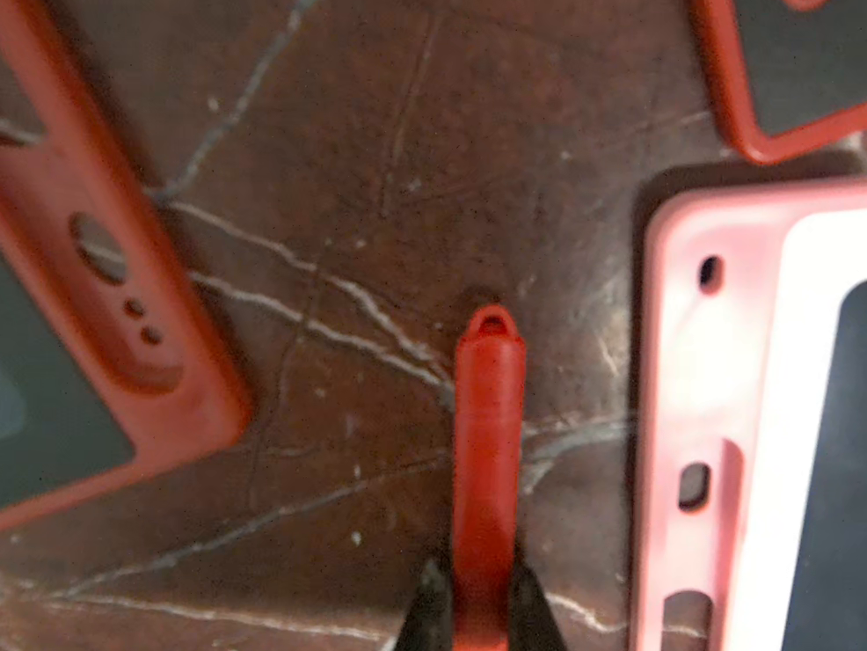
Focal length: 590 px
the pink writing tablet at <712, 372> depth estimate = 3.1 inches
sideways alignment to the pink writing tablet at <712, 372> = right: 1.2 inches
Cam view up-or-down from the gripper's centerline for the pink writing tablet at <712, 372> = up
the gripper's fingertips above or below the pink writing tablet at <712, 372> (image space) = below
